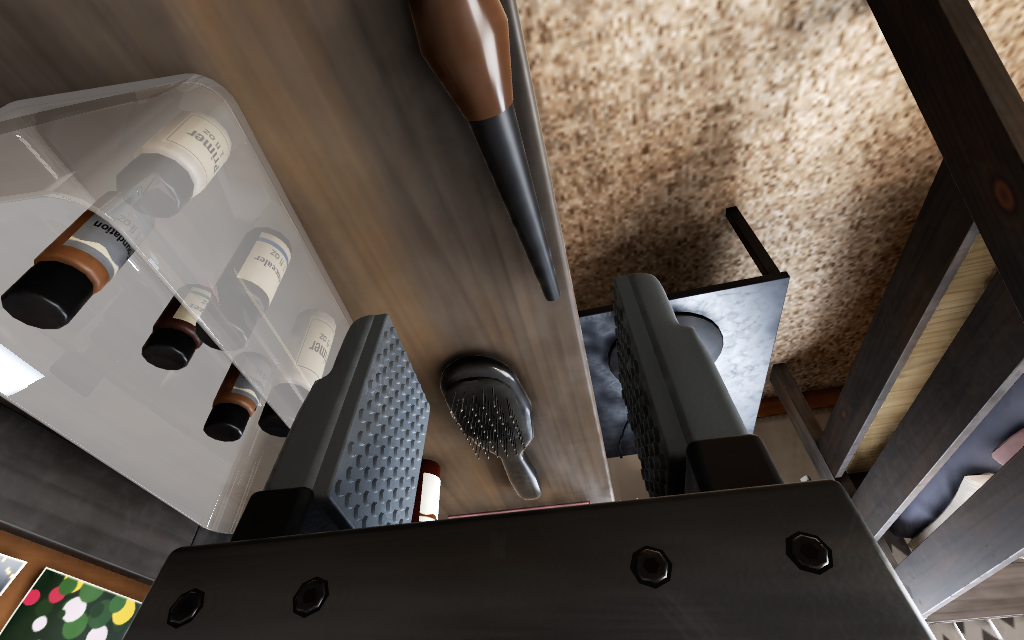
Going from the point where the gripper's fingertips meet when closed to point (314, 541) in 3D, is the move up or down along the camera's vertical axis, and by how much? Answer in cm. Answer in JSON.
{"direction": "down", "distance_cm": 2.3}

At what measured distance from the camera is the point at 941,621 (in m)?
1.158

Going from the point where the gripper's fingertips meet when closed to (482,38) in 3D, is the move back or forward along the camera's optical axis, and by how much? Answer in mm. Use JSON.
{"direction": "forward", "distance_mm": 47}

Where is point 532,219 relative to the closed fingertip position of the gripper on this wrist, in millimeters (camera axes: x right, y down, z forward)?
(11, -60, 116)

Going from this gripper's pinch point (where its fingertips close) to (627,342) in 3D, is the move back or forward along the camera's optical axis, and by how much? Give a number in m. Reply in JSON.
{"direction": "back", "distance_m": 0.029}

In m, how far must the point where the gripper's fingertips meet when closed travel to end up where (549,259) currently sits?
0.147

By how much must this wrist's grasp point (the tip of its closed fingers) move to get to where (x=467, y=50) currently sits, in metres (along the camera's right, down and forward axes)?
(-0.017, -0.109, 0.048)

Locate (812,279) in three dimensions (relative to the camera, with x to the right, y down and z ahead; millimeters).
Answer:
(870, -117, 1383)

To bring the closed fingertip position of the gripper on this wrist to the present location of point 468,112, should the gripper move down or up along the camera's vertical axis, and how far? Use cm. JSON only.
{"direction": "up", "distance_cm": 9.7}

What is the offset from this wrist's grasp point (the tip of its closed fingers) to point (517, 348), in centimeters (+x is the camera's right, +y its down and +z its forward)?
(0.4, 1.3, 22.6)

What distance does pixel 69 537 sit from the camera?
40.9cm

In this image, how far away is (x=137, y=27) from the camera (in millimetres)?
201

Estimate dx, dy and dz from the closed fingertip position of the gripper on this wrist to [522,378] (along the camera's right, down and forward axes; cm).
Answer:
(0.9, 3.9, 25.2)

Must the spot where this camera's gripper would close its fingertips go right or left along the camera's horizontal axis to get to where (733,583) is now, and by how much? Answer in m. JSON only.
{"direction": "right", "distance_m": 0.025}

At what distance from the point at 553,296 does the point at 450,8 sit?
0.160 m

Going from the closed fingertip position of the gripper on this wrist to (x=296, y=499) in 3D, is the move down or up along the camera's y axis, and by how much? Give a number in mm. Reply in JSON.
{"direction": "down", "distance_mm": 22}

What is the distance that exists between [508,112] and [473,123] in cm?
1.6

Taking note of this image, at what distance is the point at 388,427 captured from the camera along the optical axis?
112 mm

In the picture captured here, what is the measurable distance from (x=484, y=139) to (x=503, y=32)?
0.043 meters

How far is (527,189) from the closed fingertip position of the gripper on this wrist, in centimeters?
12.7
